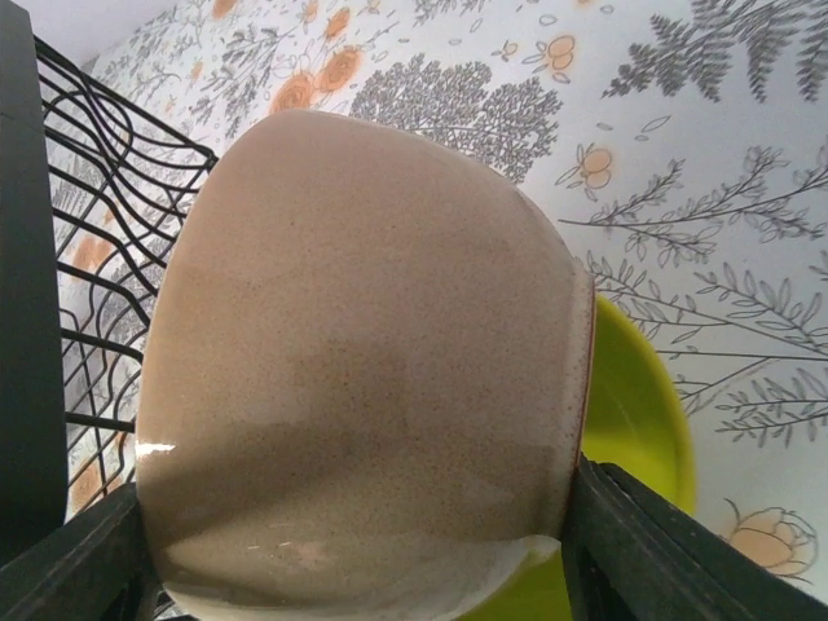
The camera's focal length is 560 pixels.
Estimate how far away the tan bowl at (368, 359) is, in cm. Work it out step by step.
Physical span ≈ 6.7 cm
Opposite edges: (148, 352), (583, 405)
Span in the image = √((583 - 148)² + (405 - 352)²) = 438 px
Depth = focal length · physical span / span in the image = 560 · 6.7 / 438 = 8.6 cm
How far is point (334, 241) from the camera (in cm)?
8.4
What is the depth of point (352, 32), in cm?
33.3
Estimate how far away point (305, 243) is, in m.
0.083
